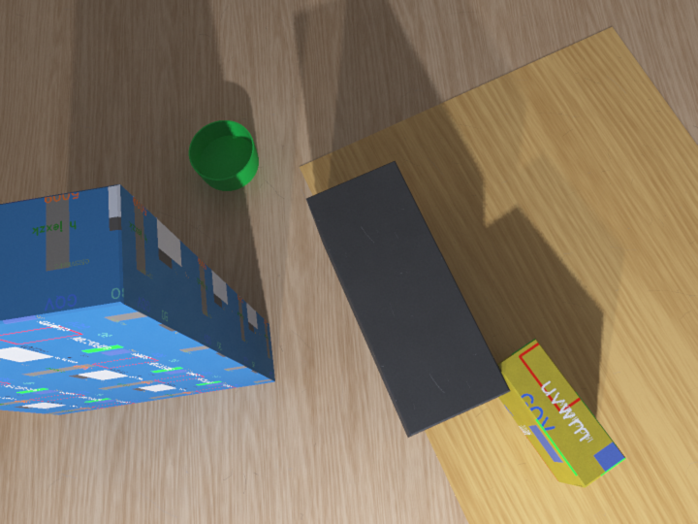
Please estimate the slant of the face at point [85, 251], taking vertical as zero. 90 deg
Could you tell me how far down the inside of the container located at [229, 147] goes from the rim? 0.8 in
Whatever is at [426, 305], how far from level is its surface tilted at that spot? 0 deg
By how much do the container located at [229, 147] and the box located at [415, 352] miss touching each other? 3.1 in
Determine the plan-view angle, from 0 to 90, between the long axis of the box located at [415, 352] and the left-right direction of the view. 67 deg
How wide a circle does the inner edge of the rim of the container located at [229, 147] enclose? 1.9 in
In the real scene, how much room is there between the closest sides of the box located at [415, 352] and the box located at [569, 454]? 0.2 in
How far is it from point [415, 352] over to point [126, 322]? 6.8 in
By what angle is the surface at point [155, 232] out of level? 90 deg
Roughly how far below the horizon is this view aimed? 73 deg
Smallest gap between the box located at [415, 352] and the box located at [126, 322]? 2.3 in
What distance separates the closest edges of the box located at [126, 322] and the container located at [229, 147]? 4.3 in
